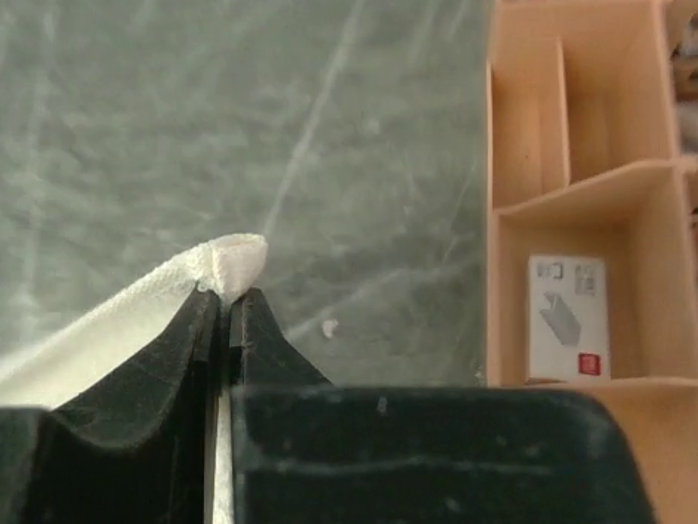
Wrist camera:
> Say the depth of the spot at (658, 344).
26.0 centimetres
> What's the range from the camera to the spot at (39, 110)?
40.2 centimetres
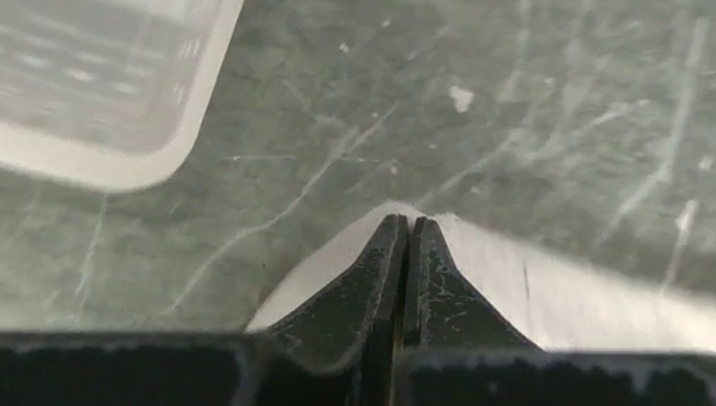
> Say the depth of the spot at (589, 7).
30.7 centimetres
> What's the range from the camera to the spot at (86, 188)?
24.9 centimetres
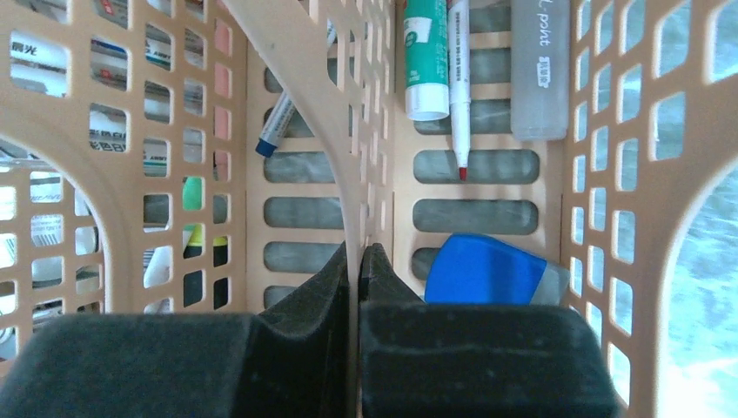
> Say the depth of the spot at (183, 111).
16.5 centimetres
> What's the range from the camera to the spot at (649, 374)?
10.2 centimetres
